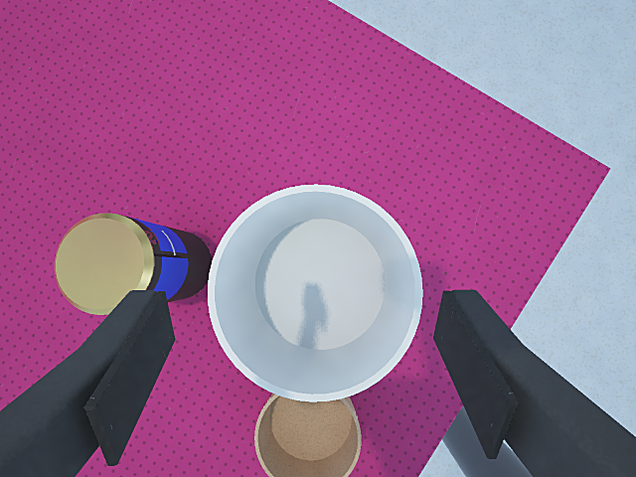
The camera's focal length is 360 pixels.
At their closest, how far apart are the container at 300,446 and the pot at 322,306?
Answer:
1.1 cm
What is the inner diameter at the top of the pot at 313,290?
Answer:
12.8 cm
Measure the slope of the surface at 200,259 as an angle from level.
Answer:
90 deg
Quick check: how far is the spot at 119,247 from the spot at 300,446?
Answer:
23.2 cm
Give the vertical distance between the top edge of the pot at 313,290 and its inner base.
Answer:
10.9 cm
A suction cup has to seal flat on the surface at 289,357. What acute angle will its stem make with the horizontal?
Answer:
2 deg
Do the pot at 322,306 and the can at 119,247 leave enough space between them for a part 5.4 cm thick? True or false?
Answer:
false
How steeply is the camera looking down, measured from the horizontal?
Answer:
85 deg
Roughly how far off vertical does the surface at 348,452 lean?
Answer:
4 deg
